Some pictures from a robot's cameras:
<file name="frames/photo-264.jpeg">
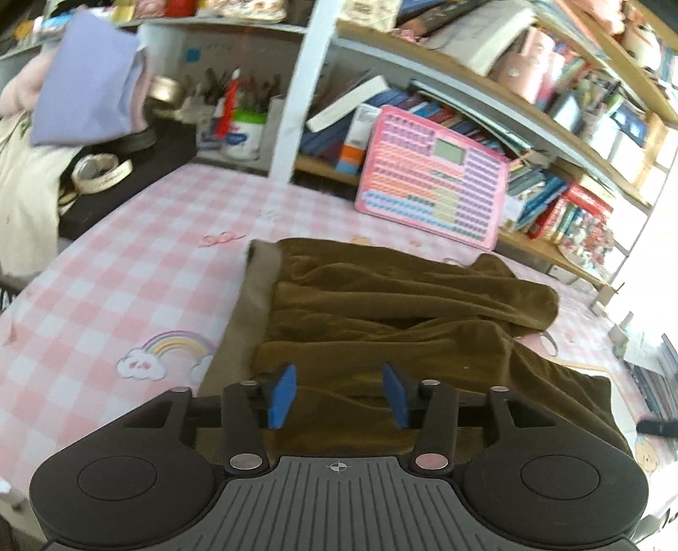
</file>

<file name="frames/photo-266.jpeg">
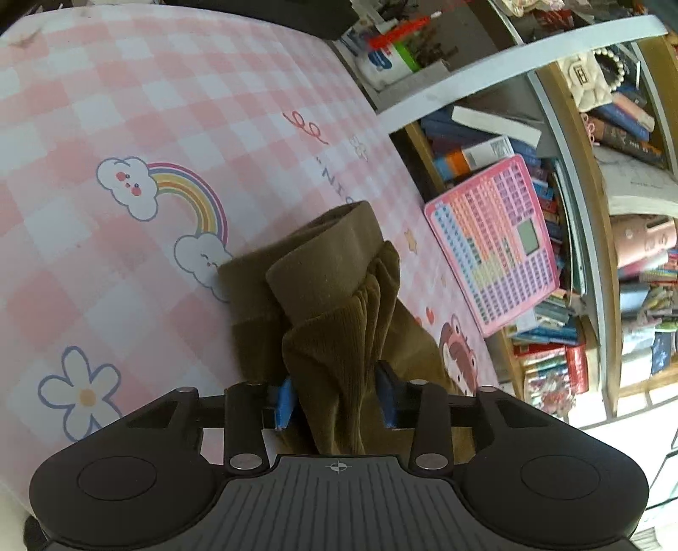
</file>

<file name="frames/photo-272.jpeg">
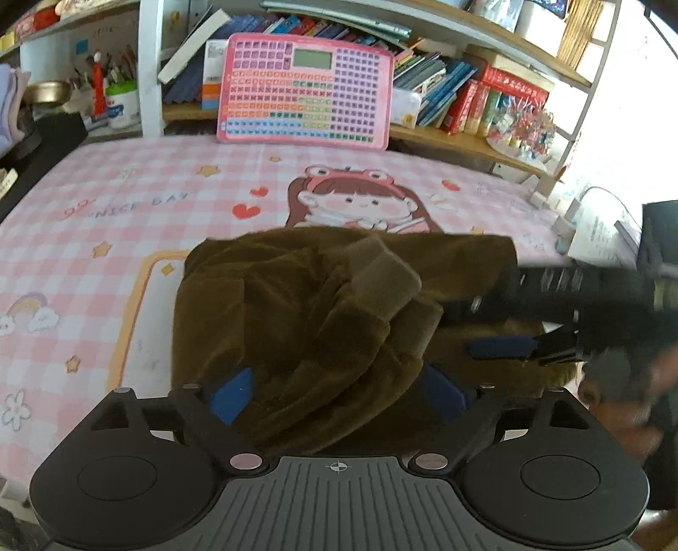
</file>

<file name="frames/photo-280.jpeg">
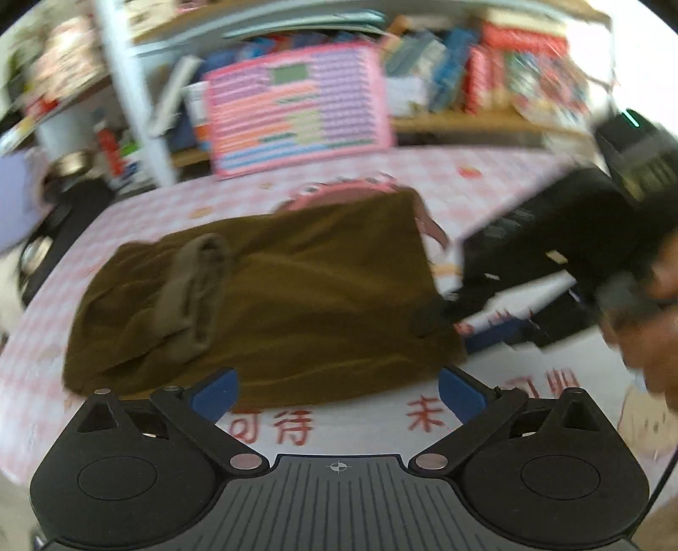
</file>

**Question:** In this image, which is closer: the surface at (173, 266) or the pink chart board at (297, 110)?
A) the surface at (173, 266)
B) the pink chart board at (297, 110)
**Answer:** A) the surface at (173, 266)

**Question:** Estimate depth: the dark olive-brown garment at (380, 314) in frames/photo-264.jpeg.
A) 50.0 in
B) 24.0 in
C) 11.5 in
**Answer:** C) 11.5 in

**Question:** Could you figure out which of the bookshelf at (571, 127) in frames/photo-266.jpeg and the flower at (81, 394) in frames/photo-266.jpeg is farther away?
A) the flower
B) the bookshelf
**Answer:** B) the bookshelf

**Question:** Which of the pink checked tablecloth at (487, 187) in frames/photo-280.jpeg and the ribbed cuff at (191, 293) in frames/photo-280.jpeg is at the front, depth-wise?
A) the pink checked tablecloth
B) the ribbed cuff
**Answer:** B) the ribbed cuff

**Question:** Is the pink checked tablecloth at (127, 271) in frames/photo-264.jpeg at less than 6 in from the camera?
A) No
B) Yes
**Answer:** A) No

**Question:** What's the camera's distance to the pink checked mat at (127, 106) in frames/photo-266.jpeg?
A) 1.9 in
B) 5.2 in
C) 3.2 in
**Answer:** B) 5.2 in

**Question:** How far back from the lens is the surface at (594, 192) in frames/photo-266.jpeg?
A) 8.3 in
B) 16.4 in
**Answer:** B) 16.4 in

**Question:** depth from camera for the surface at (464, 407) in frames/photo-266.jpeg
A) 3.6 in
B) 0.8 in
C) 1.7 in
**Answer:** A) 3.6 in

